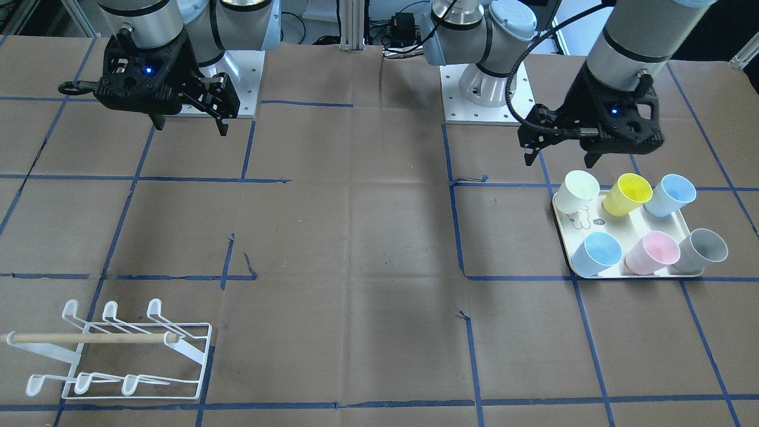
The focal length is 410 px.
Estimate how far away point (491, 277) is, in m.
0.870
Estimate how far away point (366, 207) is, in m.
0.941
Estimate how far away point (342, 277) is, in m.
0.855
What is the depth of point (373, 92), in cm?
112.4
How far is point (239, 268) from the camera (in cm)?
85.3
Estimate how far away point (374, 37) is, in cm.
223.2
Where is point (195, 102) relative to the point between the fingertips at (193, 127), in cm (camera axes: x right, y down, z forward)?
3.5, -1.7, -7.0
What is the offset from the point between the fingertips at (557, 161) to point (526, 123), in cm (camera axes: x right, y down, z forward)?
-6.8, -4.3, -6.3
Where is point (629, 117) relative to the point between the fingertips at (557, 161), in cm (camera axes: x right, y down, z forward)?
5.7, -4.5, -8.6
